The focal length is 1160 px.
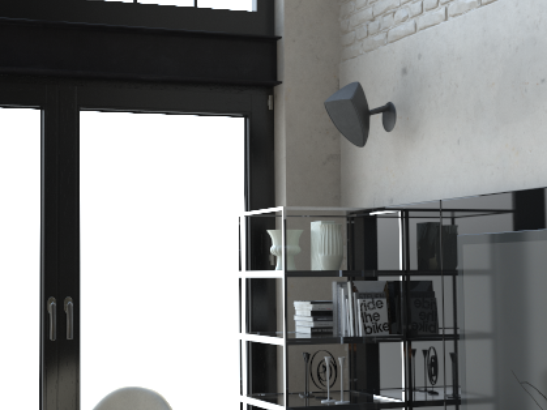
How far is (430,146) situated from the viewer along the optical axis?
5.16 m

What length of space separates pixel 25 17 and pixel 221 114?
1100 millimetres

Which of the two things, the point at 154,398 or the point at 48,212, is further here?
the point at 48,212

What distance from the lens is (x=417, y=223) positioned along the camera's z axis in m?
5.08

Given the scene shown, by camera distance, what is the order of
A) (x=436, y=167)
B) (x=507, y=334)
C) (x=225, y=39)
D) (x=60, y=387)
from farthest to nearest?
(x=225, y=39), (x=60, y=387), (x=436, y=167), (x=507, y=334)

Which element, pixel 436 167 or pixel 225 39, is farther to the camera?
pixel 225 39

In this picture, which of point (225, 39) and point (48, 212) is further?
point (225, 39)

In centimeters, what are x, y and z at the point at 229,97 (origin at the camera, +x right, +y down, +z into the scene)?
(-23, -55, 593)

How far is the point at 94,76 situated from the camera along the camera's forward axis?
5.63 meters

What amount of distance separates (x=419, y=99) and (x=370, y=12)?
692 mm

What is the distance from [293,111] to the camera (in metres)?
5.92

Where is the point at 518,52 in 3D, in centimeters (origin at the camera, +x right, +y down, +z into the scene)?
(95, -59, 454)

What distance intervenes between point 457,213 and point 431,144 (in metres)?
0.49

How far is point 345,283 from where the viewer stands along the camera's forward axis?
5.36m

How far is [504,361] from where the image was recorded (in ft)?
14.2

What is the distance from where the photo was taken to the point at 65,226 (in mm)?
5568

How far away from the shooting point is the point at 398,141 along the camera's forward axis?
543 cm

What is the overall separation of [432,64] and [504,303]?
50.6 inches

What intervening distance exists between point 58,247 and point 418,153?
1775 millimetres

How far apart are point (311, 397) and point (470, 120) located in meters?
1.47

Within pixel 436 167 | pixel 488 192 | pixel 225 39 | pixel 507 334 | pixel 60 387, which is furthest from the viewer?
pixel 225 39

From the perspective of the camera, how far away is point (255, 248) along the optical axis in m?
5.94

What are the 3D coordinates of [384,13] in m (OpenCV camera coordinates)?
(0.53, -0.92, 5.60)
